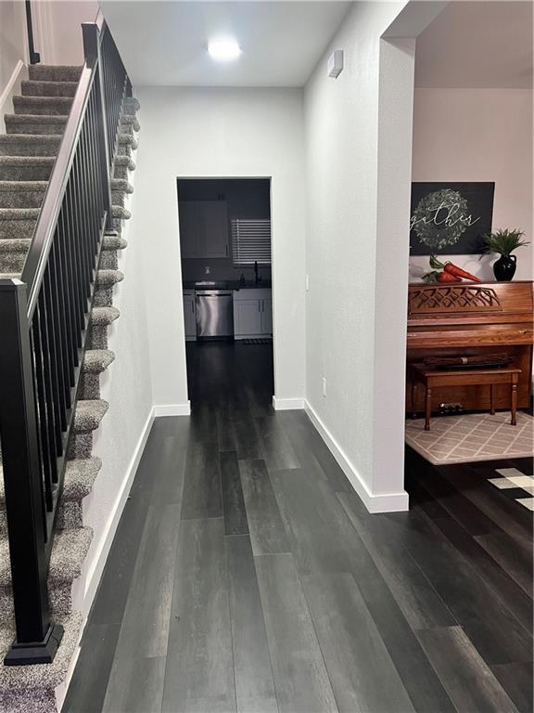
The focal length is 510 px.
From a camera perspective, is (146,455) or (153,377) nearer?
(146,455)

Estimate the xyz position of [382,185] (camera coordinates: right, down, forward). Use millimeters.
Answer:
(558, -828, 2445)

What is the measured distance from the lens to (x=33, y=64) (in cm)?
463

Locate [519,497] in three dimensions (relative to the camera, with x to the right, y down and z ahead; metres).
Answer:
(1.40, 0.78, 2.80)

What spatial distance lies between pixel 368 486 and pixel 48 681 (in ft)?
5.82

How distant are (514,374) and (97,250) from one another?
321 centimetres

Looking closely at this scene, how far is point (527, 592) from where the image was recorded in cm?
201

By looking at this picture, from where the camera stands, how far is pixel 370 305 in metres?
2.63

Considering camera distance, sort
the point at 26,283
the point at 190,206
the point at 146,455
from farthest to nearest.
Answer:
1. the point at 190,206
2. the point at 146,455
3. the point at 26,283

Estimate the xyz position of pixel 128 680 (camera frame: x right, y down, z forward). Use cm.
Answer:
(-44, 104, 162)

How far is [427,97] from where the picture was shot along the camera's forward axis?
4.23m

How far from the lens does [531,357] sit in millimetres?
4328

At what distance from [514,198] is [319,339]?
229 cm

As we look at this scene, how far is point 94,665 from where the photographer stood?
5.56 ft

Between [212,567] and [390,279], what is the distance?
1.60 metres

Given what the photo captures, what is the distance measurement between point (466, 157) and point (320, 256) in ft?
5.84

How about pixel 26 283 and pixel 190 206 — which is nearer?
pixel 26 283

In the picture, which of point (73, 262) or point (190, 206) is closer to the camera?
point (73, 262)

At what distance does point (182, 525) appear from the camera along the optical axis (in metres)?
2.60

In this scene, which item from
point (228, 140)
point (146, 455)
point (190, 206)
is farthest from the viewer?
point (190, 206)

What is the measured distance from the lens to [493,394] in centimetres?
432

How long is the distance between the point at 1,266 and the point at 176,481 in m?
1.58

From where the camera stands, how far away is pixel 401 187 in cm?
246
